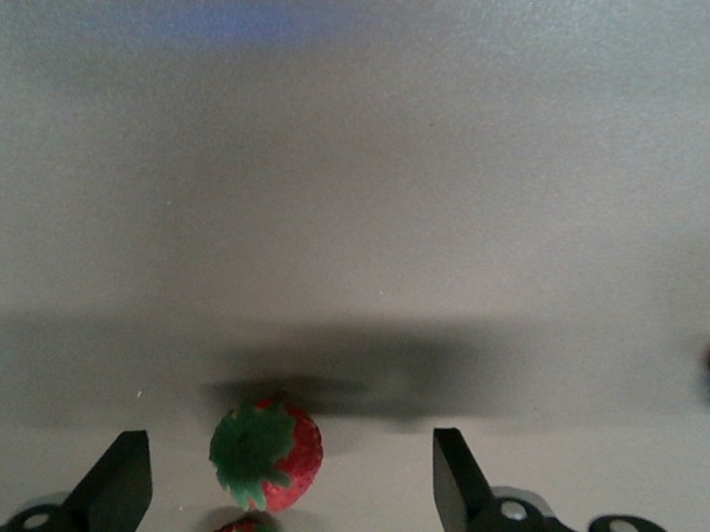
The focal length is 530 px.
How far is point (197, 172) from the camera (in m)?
0.133
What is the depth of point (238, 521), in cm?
19.8
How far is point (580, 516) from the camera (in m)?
0.192
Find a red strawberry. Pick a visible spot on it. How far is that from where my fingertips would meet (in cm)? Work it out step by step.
Where the fingertips would meet: pixel (292, 443), depth: about 16.4 cm
Red strawberry: pixel (264, 453), depth: about 15.1 cm
Ahead = object depth - fingertip depth = 15.1 - 16.4 = -1.3 cm
Right of the fingertips: about -0.7 cm
Down from the fingertips: about -0.2 cm
Total distance = sqrt(ahead^2 + right^2 + down^2) = sqrt((-1.3)^2 + (-0.7)^2 + (-0.2)^2) = 1.5 cm
